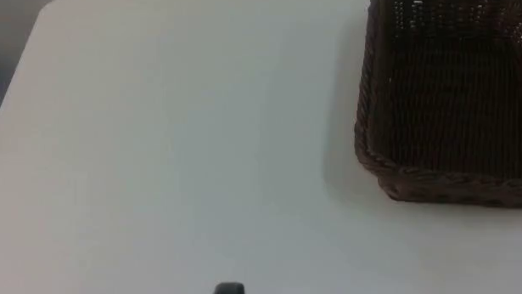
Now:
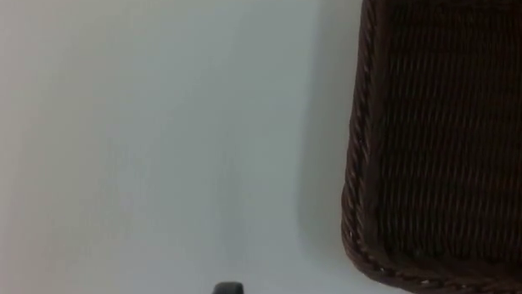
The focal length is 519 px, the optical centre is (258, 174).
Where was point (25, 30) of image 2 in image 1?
[118, 61]
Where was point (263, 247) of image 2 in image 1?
[293, 191]
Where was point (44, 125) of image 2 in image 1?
[125, 115]
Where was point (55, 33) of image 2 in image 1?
[140, 62]
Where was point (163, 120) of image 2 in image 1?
[216, 111]
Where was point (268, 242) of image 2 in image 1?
[298, 188]
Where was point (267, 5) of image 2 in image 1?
[299, 44]
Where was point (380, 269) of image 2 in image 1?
[385, 166]
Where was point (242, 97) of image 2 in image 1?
[278, 97]
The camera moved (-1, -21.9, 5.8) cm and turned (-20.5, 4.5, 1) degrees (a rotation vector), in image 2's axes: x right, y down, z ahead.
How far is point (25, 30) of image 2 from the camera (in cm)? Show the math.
Match in image 1: (118, 61)
Lens distortion: small
Corrected for the turn = (118, 61) rotated by (20.5, -4.5, -1) degrees = (41, -164)
Disparity in y = -164 - 30 = -194 px
Pixels from centre = -164 - 174 = -338 px
Depth = (focal length × move down - pixels from centre × move ahead) / disparity = (519 × (-21.9) - (-338) × 5.8) / (-194) = (-11366.1 - (-1960.4)) / (-194) = -9405.7 / (-194) = 48.5 cm
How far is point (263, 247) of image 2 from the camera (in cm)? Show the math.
Match in image 1: (293, 191)
Lens distortion: small
Corrected for the turn = (293, 191) rotated by (20.5, -4.5, -1) degrees = (251, -1)
Disparity in y = -1 - 247 = -248 px
Pixels from centre = -1 - 174 = -175 px
Depth = (focal length × move down - pixels from centre × move ahead) / disparity = (519 × (-21.9) - (-175) × 5.8) / (-248) = (-11366.1 - (-1015)) / (-248) = -10351.1 / (-248) = 41.7 cm
